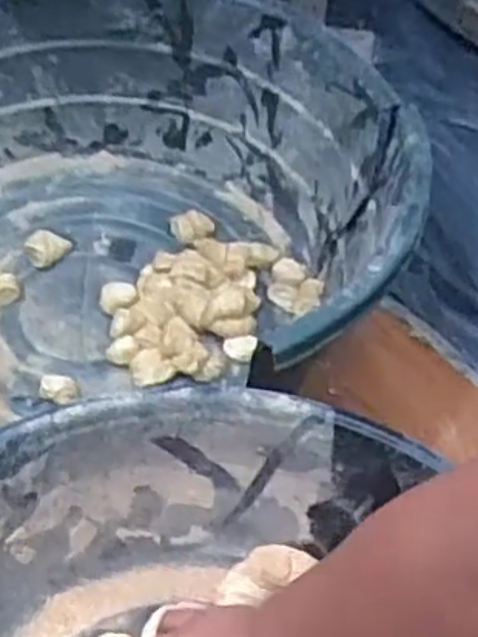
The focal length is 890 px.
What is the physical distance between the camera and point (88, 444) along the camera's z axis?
714mm

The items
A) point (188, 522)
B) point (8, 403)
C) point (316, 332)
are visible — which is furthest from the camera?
point (8, 403)

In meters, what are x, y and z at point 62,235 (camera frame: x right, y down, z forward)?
(-0.210, -0.098, 1.069)

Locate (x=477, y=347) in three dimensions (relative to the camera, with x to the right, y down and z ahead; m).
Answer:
(0.249, 0.034, 0.977)

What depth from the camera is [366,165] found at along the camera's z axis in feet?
3.056

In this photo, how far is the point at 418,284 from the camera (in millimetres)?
1016

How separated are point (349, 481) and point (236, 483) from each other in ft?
0.317

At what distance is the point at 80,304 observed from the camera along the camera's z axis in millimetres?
1004

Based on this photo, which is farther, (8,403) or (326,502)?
(8,403)

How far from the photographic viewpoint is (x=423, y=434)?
925 millimetres

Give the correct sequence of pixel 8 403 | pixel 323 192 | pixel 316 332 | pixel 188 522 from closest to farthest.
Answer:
pixel 316 332 → pixel 188 522 → pixel 8 403 → pixel 323 192

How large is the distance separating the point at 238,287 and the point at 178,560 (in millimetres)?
329

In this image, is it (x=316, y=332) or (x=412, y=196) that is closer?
(x=316, y=332)

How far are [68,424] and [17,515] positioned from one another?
89 millimetres

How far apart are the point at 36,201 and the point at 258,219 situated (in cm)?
27.5

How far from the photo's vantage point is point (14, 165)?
114.1cm

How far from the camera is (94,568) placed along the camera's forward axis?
2.481ft

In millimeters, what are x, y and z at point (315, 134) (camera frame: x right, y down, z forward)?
(78, -191, 1002)

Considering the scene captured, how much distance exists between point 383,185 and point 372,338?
17.0 cm

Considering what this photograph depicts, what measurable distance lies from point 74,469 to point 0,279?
348 millimetres

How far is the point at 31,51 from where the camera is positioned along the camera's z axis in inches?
42.30

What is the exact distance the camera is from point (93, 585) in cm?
75.6

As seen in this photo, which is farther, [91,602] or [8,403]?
[8,403]
